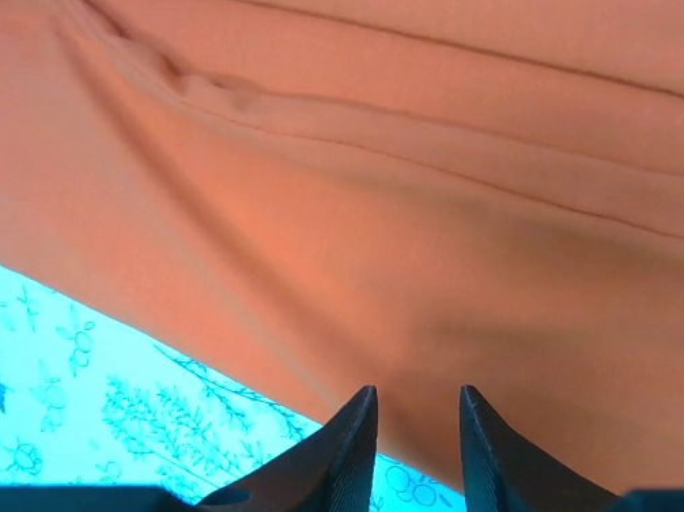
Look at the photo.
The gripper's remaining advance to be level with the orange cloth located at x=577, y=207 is 33 mm.
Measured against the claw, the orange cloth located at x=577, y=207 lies right.
